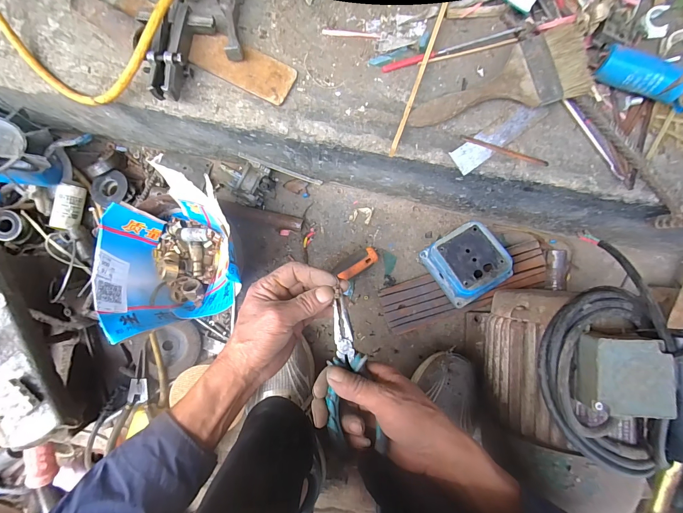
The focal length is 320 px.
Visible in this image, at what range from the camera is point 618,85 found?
0.344 metres

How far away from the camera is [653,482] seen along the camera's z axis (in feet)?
1.501

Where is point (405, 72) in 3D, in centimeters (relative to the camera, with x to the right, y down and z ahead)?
(7.1, -20.5, 36.1)

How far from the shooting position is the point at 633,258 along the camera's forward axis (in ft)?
1.800

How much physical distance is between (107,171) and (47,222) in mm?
121

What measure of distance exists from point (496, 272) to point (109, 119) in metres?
0.577

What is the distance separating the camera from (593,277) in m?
0.536

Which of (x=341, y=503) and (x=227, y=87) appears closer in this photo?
(x=227, y=87)

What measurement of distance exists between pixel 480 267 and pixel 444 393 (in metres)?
0.185

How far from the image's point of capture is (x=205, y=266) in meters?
0.487

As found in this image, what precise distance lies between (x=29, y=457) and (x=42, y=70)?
562mm

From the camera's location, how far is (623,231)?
0.464 metres

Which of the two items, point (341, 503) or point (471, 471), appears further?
point (341, 503)

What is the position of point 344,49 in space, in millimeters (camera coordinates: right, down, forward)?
(4, -233, 364)

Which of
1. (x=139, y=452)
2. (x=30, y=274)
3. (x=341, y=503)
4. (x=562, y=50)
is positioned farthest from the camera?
(x=341, y=503)

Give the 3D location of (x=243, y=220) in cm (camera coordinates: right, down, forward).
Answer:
(-15.6, -5.6, 51.4)

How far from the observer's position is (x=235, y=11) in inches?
14.24

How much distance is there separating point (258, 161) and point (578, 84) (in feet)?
1.296

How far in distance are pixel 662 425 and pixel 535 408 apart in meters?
0.109

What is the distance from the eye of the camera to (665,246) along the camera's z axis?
0.500 m

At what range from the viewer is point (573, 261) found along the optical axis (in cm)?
53.4

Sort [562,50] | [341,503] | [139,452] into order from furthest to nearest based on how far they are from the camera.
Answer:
1. [341,503]
2. [562,50]
3. [139,452]

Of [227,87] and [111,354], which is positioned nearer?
[227,87]
